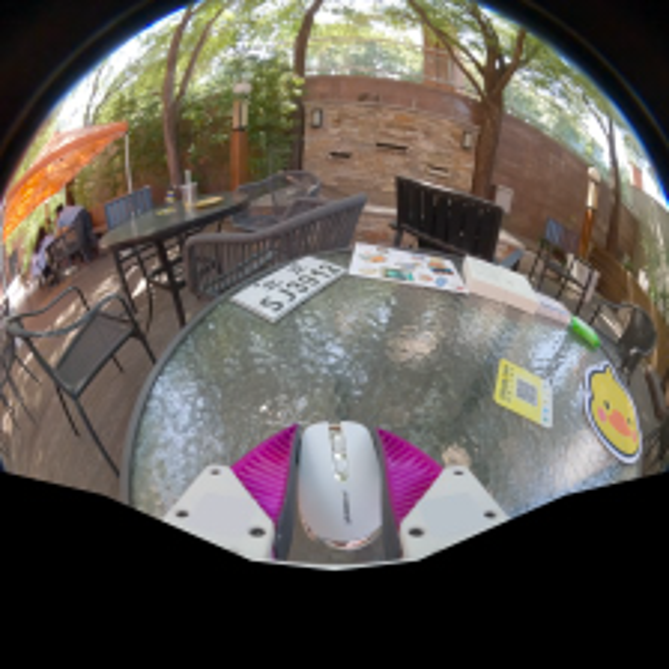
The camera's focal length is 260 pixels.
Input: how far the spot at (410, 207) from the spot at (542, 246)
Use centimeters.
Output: 208.8 centimeters
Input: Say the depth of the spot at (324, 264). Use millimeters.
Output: 432 millimeters
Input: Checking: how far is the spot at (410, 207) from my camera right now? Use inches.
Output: 37.9 inches
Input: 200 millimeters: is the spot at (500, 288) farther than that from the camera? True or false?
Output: true
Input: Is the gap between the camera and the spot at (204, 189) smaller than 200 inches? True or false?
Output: true
